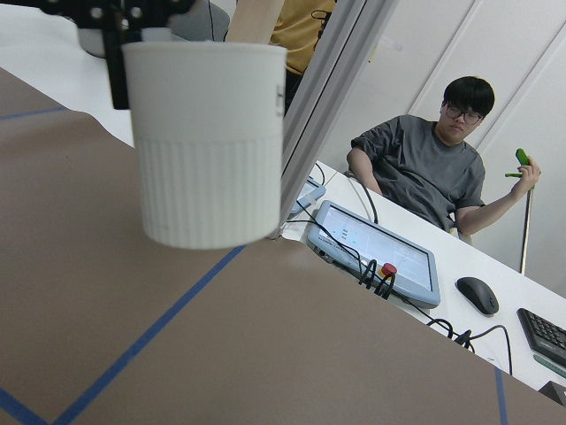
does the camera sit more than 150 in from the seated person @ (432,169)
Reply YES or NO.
NO
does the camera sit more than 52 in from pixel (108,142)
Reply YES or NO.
NO
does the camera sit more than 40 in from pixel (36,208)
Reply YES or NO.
NO
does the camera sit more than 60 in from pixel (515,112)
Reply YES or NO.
YES
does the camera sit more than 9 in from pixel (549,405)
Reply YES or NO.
YES
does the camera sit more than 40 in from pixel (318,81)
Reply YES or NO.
NO
